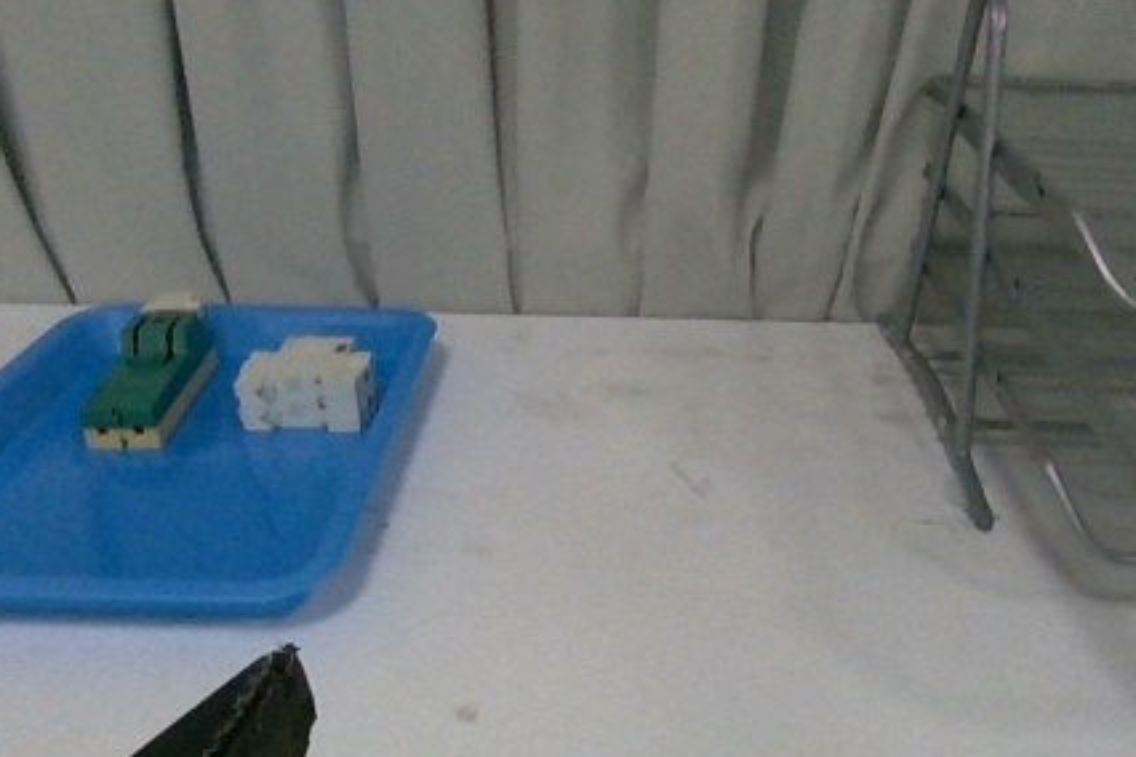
- I want to know how far the rack at 1108,267 is from the camera. A rough figure will do.
- 0.46 m
- width of the green-and-cream block at 145,374? A rough figure will do.
- 0.06 m
- The green-and-cream block at 145,374 — depth? A rough figure will do.
- 0.66 m
- Distance from the rack at 1108,267 to the green-and-cream block at 145,374? A rough figure will do.
- 0.55 m
